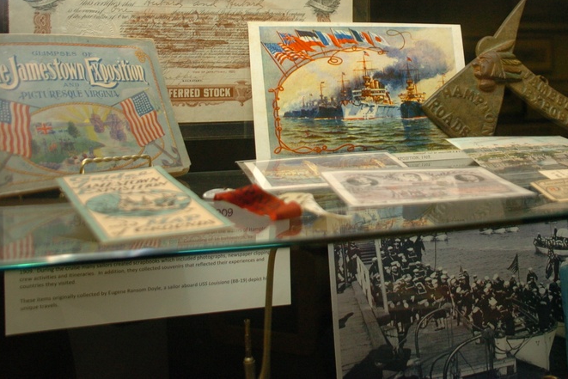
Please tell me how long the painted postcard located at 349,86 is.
6.0 inches
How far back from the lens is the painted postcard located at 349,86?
25.2 inches
